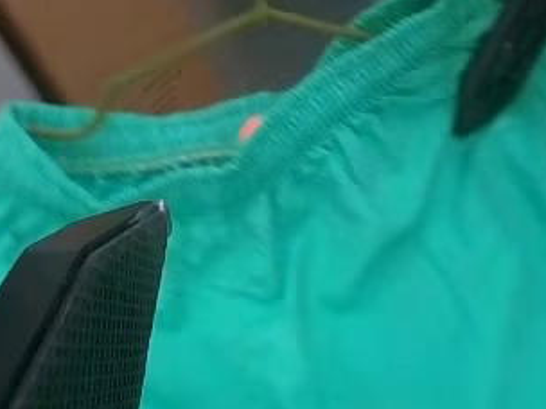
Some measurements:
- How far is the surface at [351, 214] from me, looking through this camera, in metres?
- 0.35 metres
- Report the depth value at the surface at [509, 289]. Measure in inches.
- 13 inches
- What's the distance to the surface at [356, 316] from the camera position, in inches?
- 13 inches
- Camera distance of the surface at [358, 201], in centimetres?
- 35 centimetres
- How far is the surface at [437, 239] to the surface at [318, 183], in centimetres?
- 6 centimetres
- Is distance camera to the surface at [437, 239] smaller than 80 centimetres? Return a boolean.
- true
